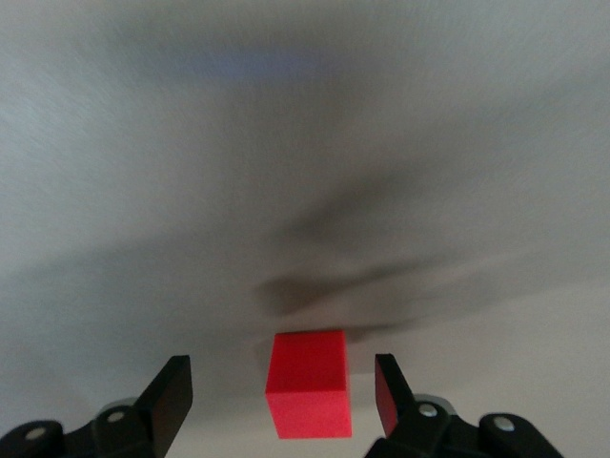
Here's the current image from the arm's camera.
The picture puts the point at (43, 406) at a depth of 0.238 m.
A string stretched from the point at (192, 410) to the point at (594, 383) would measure 0.231 m.
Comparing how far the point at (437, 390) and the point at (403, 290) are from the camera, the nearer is the point at (403, 290).
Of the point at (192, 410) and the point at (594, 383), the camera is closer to the point at (594, 383).
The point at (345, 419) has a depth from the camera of 0.168 m.
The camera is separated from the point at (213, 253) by 0.166 m.
